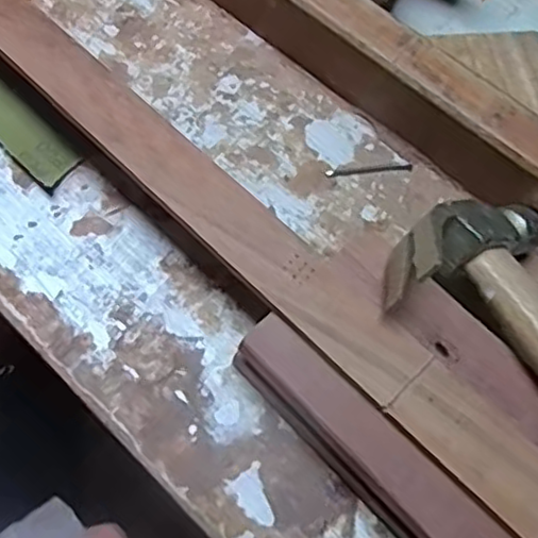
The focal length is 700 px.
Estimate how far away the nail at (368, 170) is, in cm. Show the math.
Endpoints: (325, 173), (412, 165)
Physical span ~ 5.1 cm
Apparent span = sqrt((412 - 325)**2 + (173 - 165)**2) = 87 px
Distance from the camera = focal length * physical span / apparent span = 700 * 5.1 / 87 = 41.0 cm
